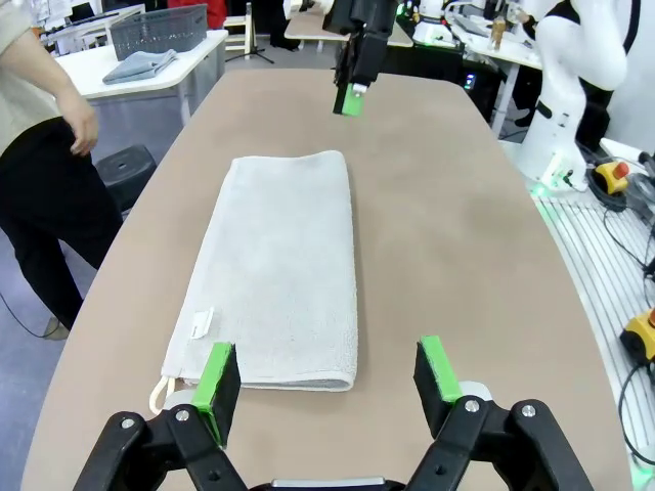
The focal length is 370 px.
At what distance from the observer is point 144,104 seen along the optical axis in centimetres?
276.3

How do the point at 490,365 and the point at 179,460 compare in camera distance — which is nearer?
the point at 179,460

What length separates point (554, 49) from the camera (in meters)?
0.610

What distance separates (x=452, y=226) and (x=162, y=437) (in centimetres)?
44.2

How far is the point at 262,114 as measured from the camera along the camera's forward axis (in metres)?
0.667

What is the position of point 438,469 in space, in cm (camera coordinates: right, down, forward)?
(2.8, 5.3, 7.8)

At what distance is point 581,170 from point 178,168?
904 millimetres

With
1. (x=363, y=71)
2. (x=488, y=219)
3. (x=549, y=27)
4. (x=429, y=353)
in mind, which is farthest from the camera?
(x=549, y=27)

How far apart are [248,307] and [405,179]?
306 millimetres

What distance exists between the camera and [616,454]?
9.89 inches

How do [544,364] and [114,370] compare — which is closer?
[114,370]

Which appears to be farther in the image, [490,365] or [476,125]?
[476,125]

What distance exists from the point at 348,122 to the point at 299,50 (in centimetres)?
356.9

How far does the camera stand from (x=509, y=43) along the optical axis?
177.1 cm

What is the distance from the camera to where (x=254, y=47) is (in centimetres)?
366.4

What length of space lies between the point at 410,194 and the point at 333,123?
23.0 cm

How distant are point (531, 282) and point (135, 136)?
107.80 inches

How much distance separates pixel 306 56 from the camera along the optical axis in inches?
136.55

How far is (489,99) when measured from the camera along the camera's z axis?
2471 millimetres

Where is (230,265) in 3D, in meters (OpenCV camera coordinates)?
(-0.106, 0.015, 0.407)

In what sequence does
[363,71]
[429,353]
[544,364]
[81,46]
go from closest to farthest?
1. [429,353]
2. [544,364]
3. [363,71]
4. [81,46]

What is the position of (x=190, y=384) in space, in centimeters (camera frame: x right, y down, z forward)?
(-12.4, 12.1, 31.1)

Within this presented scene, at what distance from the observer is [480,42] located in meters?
1.667
